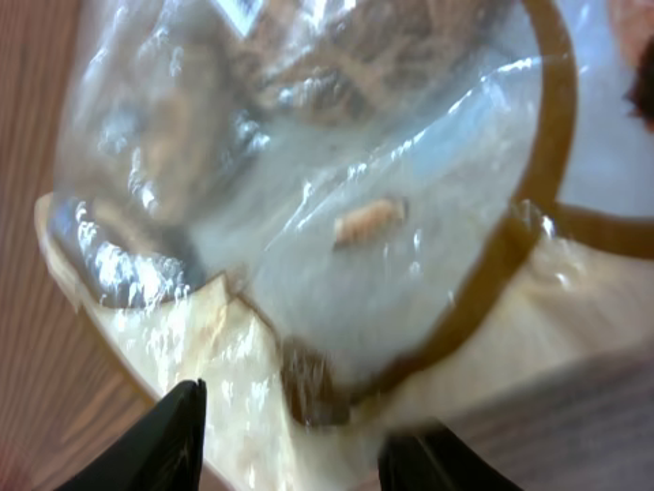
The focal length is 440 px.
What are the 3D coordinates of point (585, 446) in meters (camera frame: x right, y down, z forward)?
(0.057, 0.045, 0.103)

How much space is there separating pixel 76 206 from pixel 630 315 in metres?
0.188

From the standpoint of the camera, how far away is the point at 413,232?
0.352 ft

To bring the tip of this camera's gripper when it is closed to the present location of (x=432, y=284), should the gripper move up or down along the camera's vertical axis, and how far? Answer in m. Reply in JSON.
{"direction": "up", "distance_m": 0.025}

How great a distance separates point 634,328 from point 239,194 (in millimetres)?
102

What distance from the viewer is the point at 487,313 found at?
10.3cm

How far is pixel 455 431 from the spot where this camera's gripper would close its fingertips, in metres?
0.051

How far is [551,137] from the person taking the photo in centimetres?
8.9

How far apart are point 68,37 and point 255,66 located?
0.295 feet

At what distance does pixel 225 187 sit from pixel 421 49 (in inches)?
2.72

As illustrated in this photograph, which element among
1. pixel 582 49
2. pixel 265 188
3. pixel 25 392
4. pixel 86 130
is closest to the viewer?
pixel 582 49

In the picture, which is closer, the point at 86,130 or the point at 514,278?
the point at 514,278

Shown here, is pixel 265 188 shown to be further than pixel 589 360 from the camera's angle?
Yes

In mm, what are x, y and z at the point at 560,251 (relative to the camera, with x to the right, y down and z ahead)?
(47, 1, 94)

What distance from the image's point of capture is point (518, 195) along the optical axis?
0.095 m

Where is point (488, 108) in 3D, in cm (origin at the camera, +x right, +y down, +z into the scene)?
(3.3, -2.8, 9.4)

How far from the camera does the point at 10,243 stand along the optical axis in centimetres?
22.5

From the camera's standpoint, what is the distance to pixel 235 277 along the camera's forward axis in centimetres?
14.0

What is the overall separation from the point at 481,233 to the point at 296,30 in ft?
0.218

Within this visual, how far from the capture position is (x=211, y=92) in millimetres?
129

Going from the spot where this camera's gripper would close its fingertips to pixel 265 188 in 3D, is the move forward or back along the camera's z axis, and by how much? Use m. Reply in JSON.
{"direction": "forward", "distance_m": 0.034}

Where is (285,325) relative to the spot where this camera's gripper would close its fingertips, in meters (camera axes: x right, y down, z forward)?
(-0.004, -0.011, 0.036)

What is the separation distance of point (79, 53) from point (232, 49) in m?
0.075

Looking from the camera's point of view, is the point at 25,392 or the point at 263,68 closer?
the point at 263,68

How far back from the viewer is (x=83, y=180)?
17.2cm

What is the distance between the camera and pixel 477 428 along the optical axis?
0.378ft

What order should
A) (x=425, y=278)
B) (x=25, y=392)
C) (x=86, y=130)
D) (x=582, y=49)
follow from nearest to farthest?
(x=582, y=49)
(x=425, y=278)
(x=86, y=130)
(x=25, y=392)
